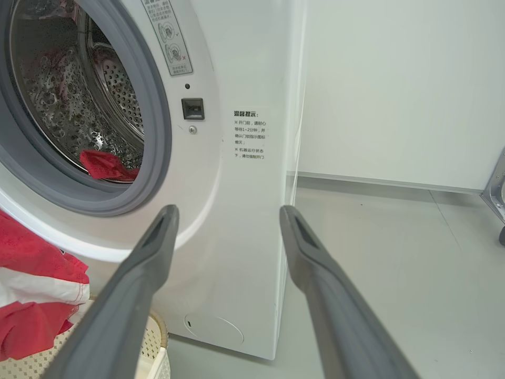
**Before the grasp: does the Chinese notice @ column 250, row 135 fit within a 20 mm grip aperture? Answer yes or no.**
no

